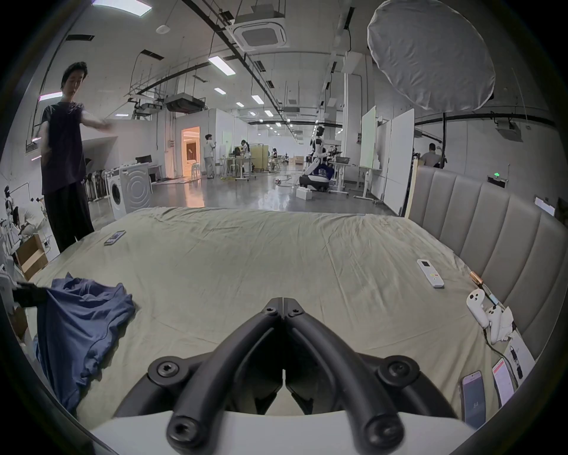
Question: From where this photo was taken, how far away is pixel (293, 191), in millimeters?
Answer: 3821

Question: If you stretched a string from pixel (214, 275) straight to pixel (364, 285), how long would it be, in millimeters?
Answer: 406

Question: Is it more than 4000mm from the camera to pixel (160, 137)?
Answer: yes

Question: camera-to-pixel (369, 172) minus camera-to-pixel (165, 312), in millimeters?
Answer: 3244

Question: How far into the scene is pixel (214, 275), counting from the camera, in millimeters?
Answer: 423

Question: How far off is pixel (165, 312) from pixel (160, 137), in millimeters?
Answer: 8122

Question: Is pixel (310, 241) or pixel (364, 285) the nearer one?
Answer: pixel (364, 285)

